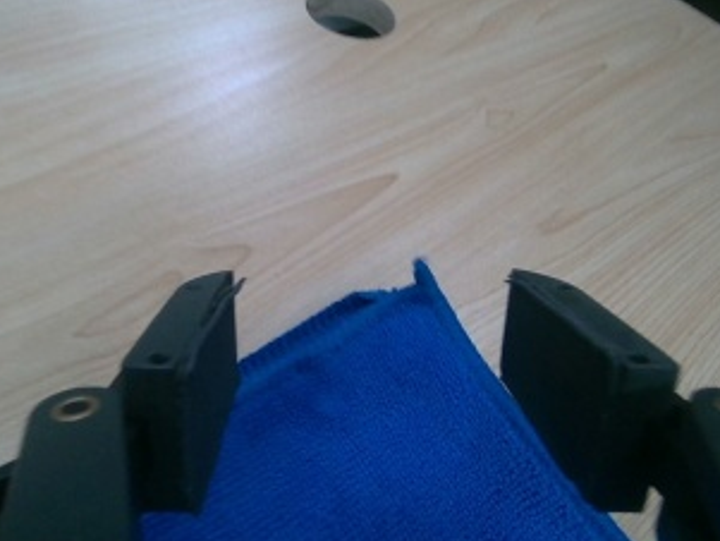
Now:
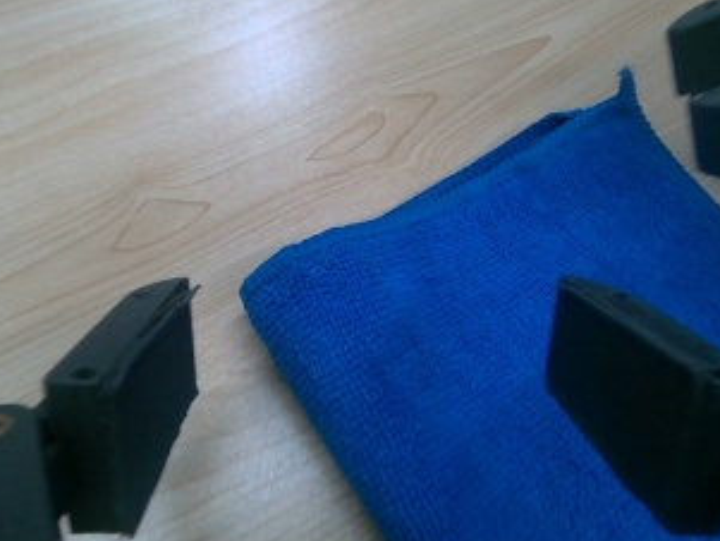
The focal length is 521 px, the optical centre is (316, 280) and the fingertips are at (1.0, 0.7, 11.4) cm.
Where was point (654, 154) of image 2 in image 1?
[459, 346]
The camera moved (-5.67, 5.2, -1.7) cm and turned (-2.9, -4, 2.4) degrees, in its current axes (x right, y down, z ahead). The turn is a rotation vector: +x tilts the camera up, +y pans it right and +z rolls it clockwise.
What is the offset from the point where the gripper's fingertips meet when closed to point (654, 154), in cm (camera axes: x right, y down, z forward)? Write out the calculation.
Same point in image 1: (459, 346)
Lens distortion: small
Corrected for the turn = (459, 346) rotated by (2.9, 4, -2.4) degrees = (500, 314)
Disparity in y = 314 − 154 = 160 px
Pixels from centre = 314 − 280 = 34 px
Depth = (focal length × move down − pixels from centre × move ahead) ÷ disparity = (521 × 5.2 − 34 × (-1.7)) ÷ 160 = (2709.2 − (-57.8)) ÷ 160 = 2767 ÷ 160 = 17.3 cm
Right of the camera = (x − centre x) × depth ÷ focal length = (654 − 316) × 17.3 ÷ 521 = 11.2 cm
Down from the camera = (y − centre y) × depth ÷ focal length = (154 − 280) × 17.3 ÷ 521 = -4.2 cm
Offset = (right, down, depth) − fingertips = (11.2, -4.2, 17.3) − (1.0, 0.7, 11.4) = (10.2, -4.9, 5.9) cm
Between the fingers? no
